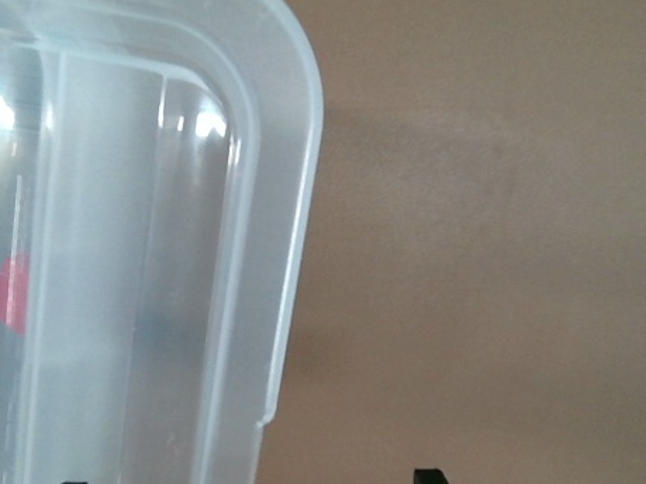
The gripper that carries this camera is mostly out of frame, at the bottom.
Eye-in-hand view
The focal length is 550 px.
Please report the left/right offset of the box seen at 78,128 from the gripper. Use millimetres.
left by 90
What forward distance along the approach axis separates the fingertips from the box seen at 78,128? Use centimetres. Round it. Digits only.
11
